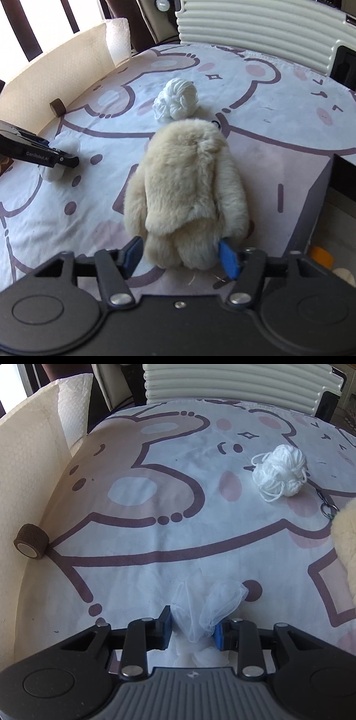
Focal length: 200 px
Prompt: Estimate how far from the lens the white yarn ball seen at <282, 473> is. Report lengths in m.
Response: 0.200 m

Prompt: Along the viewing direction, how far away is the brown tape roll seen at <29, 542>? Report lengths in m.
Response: 0.191 m

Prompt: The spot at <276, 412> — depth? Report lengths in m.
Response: 0.359 m

